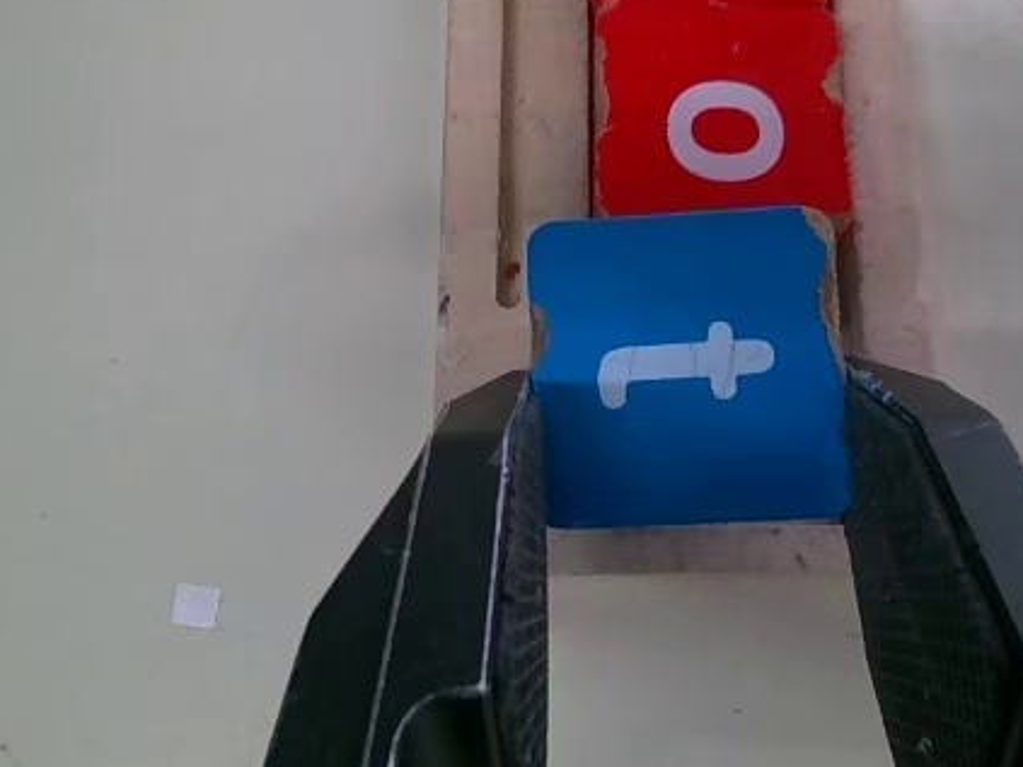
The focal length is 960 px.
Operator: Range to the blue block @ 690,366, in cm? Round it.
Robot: approximately 9 cm
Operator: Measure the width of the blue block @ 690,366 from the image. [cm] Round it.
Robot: approximately 3 cm
